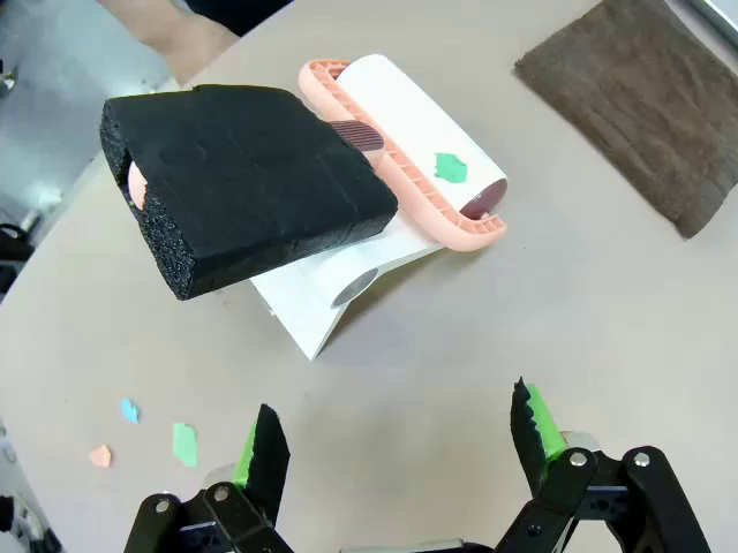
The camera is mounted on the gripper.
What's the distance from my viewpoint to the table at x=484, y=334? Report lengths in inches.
Approx. 9.2 inches

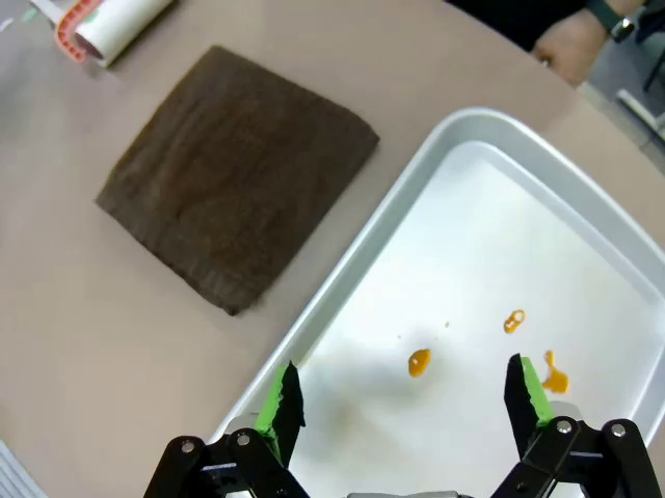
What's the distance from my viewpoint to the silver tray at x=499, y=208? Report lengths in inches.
Approx. 10.0 inches

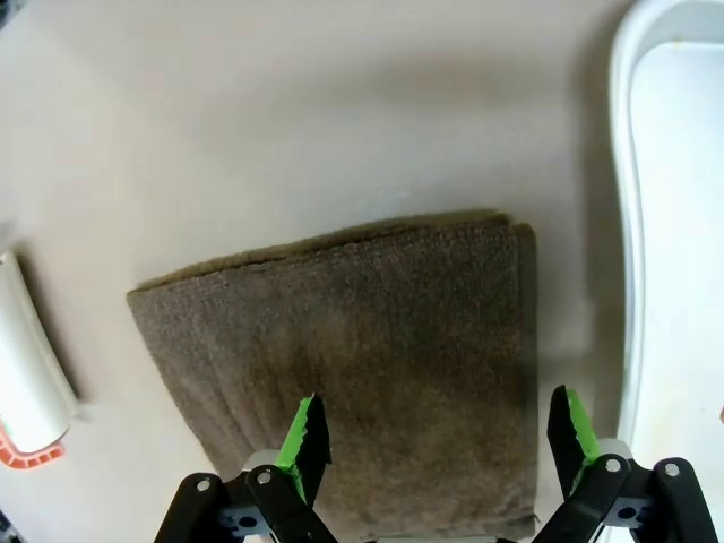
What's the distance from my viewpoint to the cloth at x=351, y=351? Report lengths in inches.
Approx. 5.9 inches

